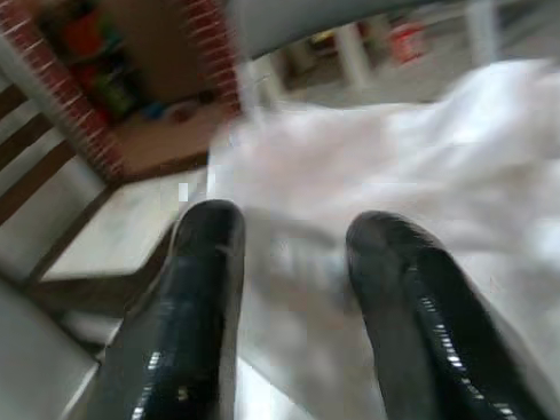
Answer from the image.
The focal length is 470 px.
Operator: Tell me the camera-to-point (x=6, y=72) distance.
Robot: About 1.019 m.
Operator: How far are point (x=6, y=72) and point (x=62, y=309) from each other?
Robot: About 0.559 m.
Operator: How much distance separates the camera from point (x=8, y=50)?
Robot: About 1.005 m.
